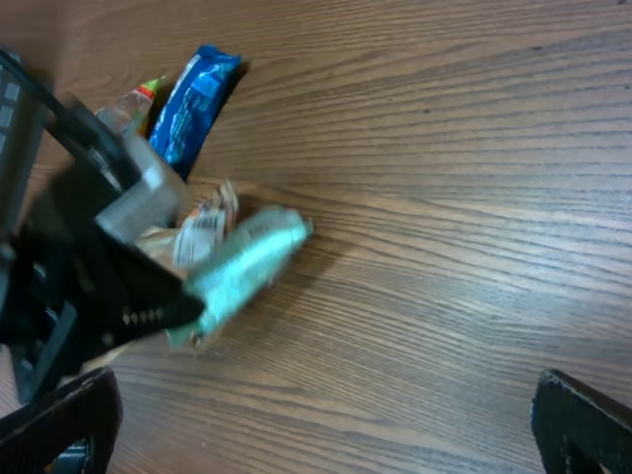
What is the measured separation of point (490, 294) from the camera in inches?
11.17

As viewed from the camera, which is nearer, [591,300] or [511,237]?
[591,300]

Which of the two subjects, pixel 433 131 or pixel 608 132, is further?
pixel 433 131

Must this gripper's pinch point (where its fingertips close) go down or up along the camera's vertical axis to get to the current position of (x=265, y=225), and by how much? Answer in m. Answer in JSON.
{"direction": "up", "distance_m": 0.042}

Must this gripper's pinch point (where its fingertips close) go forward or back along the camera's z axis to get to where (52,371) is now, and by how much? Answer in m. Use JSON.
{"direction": "forward", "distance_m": 0.109}

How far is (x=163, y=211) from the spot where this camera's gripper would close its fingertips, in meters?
0.166

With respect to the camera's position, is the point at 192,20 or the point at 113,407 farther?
the point at 192,20

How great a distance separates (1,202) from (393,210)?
56.1cm

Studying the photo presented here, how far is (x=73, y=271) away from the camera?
0.205 m

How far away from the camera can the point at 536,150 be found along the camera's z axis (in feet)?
0.919

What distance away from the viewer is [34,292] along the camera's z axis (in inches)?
8.15

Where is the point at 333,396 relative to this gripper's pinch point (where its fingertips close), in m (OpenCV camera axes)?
(0.013, 0.090, 0.238)

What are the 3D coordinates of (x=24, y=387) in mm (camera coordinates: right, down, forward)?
(-141, 73, 207)

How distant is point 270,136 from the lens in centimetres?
39.7

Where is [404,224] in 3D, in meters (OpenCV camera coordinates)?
(0.067, -0.009, 0.321)

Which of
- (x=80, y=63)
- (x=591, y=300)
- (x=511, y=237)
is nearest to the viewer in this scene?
(x=591, y=300)

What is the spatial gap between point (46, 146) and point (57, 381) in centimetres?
50.5

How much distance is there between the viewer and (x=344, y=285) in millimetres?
340

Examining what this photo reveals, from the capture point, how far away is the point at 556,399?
0.085 metres

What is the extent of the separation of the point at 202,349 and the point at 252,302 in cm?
7.4

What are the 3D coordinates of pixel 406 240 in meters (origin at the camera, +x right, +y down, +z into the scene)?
(0.068, 0.002, 0.319)

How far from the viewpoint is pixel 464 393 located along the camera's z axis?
0.936 feet

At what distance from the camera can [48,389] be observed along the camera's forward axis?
0.684ft

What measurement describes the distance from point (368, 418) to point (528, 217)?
183 mm

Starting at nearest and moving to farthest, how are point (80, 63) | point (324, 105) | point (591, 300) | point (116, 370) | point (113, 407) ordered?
1. point (113, 407)
2. point (591, 300)
3. point (324, 105)
4. point (116, 370)
5. point (80, 63)

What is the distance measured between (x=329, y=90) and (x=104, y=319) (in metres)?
0.256

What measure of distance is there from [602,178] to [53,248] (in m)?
0.313
